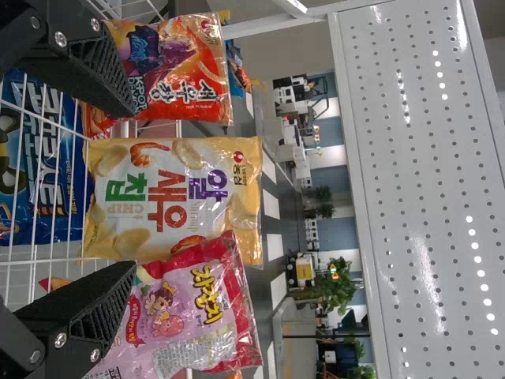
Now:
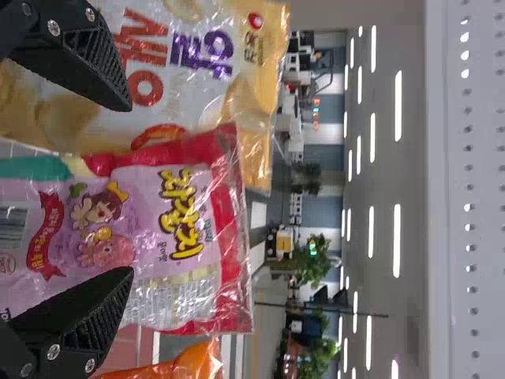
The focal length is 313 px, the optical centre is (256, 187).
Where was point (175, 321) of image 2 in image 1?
[211, 363]
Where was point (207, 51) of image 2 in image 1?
[211, 185]
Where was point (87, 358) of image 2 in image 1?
on the gripper
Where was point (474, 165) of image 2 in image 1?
[391, 236]
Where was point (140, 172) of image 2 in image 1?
[179, 273]
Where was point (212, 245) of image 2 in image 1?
[228, 311]
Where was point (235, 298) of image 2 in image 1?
[248, 342]
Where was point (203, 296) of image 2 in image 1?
[226, 344]
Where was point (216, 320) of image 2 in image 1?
[237, 359]
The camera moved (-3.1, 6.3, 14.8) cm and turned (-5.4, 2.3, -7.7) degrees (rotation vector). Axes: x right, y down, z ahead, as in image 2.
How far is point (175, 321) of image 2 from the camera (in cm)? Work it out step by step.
Same point in image 1: (211, 363)
Lens distortion: small
Corrected for the turn = (211, 363) rotated by (5.4, -2.3, 7.7) degrees = (180, 319)
Disparity in x = 180 - 175 = 5 px, too small to triangulate
Depth ≈ 23.7 cm
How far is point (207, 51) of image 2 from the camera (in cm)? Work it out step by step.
Same point in image 1: (211, 185)
Lens distortion: small
Corrected for the turn = (211, 185) rotated by (5.4, -2.3, 7.7) degrees = (200, 148)
Disparity in y = 148 - 51 = 97 px
Pixels from centre = 148 - 187 = -39 px
Depth = (focal length · move down - pixels from centre · move ahead) / disparity = (313 · 6.3 - (-39) · 14.8) / 97 = (1971.9 - (-577.2)) / 97 = 2549.1 / 97 = 26.3 cm
